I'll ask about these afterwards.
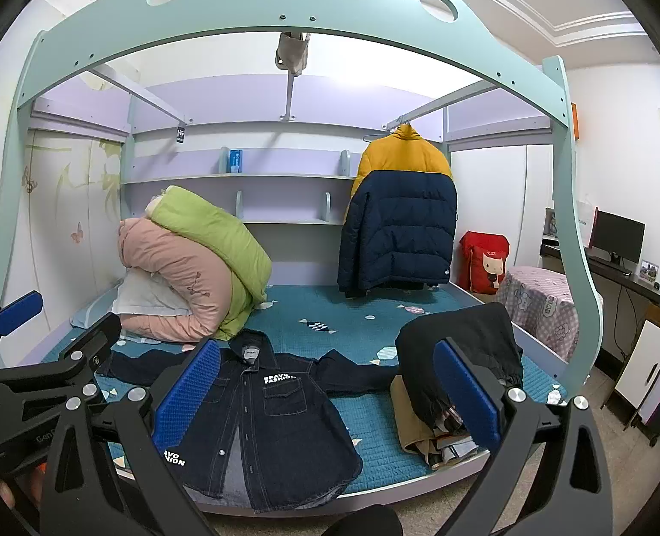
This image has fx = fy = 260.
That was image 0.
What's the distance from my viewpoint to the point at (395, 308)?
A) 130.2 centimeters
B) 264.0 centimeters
A
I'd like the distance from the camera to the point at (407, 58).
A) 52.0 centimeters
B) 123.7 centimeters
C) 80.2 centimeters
B
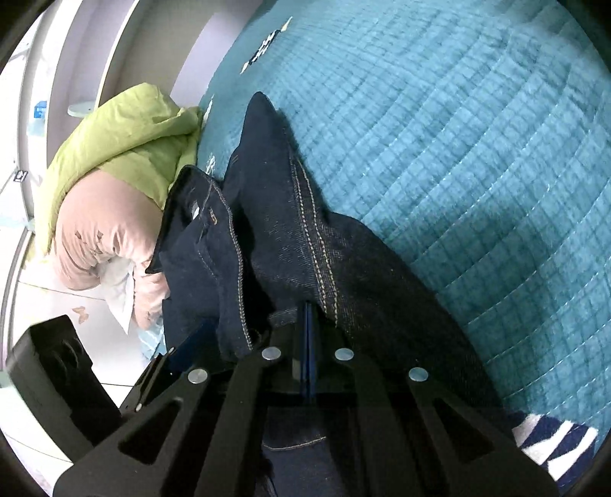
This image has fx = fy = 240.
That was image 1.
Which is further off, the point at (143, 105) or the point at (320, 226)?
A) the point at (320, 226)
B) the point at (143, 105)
B
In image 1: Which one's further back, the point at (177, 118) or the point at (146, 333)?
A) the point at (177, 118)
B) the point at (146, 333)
B
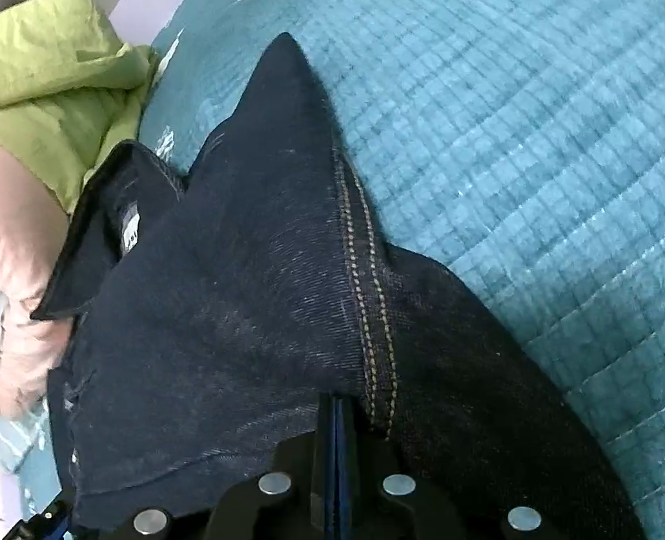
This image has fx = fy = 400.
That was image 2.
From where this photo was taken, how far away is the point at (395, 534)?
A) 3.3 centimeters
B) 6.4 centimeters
B
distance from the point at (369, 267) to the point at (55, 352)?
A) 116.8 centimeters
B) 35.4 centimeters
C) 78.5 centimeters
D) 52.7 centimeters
D
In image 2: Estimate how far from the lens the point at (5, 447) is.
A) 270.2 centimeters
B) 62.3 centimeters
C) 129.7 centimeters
B
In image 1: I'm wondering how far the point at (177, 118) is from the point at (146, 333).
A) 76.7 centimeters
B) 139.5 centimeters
A
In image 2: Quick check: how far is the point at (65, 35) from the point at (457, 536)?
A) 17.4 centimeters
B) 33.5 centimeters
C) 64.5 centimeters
C
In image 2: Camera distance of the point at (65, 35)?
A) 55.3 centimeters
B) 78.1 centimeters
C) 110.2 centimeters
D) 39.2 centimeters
D
